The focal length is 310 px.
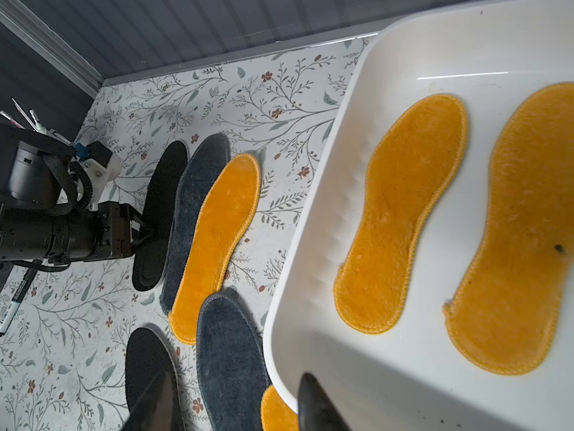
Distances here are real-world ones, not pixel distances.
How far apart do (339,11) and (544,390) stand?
1.470ft

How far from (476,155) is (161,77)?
1.836ft

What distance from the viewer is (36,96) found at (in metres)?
0.654

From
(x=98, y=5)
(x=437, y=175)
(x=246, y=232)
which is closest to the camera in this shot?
(x=437, y=175)

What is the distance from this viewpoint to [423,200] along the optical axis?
315mm

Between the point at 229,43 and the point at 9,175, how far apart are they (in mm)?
428

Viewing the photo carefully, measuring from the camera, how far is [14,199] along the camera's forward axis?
0.251 meters

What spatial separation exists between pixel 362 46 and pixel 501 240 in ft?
0.919

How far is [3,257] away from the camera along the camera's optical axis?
10.18 inches

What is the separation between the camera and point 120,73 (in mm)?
726

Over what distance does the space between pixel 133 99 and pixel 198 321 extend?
49.6 centimetres

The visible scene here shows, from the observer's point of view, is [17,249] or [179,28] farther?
[179,28]

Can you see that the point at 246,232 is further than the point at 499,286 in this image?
Yes

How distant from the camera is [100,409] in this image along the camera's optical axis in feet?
1.229

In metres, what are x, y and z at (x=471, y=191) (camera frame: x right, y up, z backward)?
(0.161, 0.020, -0.312)

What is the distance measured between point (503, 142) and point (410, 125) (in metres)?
0.080

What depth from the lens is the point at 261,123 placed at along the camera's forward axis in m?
0.452

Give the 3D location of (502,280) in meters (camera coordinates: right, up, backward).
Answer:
(0.161, -0.046, -0.269)

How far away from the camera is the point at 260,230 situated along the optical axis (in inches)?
15.19

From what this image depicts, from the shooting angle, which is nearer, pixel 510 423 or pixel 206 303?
pixel 510 423

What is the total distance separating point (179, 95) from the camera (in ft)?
1.846

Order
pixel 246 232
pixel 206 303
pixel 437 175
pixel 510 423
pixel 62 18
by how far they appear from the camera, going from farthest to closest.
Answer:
pixel 62 18 > pixel 246 232 > pixel 206 303 > pixel 437 175 > pixel 510 423

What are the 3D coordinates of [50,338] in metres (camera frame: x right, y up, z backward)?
(-0.392, -0.191, -0.459)
